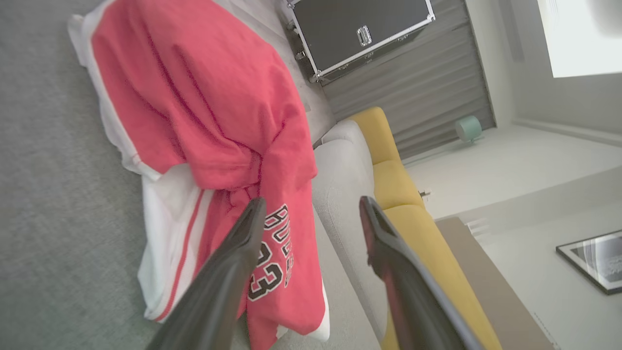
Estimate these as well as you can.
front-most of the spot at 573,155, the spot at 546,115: spot at 573,155
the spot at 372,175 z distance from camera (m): 2.3
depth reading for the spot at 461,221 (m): 1.8
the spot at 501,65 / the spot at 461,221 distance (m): 2.5
